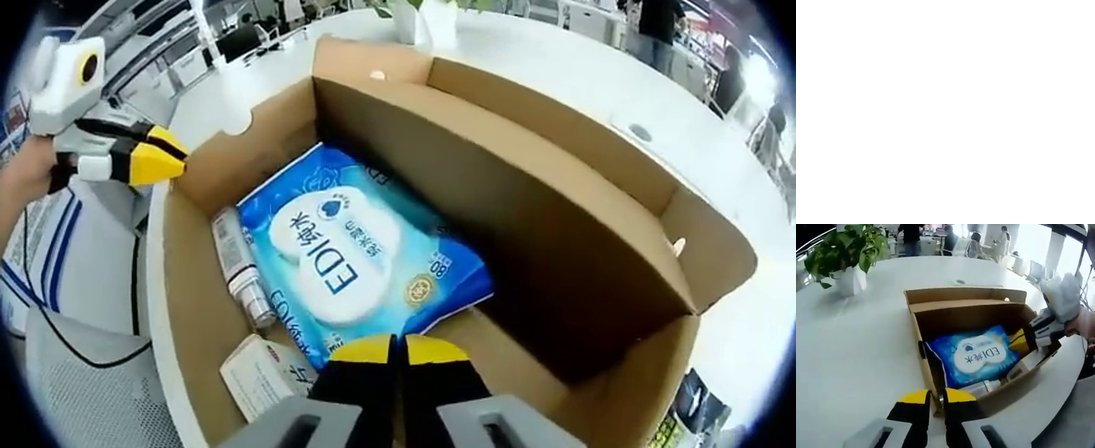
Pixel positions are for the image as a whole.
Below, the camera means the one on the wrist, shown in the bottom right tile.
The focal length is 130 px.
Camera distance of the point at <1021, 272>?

approx. 3.501 m

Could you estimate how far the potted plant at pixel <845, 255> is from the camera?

approx. 0.241 m

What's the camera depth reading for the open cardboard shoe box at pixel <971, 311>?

approx. 0.239 m

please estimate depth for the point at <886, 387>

approx. 0.191 m

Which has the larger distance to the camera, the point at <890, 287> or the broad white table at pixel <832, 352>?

the point at <890, 287>

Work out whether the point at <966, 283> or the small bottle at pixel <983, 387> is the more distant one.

the point at <966, 283>

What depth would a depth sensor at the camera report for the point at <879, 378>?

approx. 0.200 m

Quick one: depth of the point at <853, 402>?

approx. 0.156 m

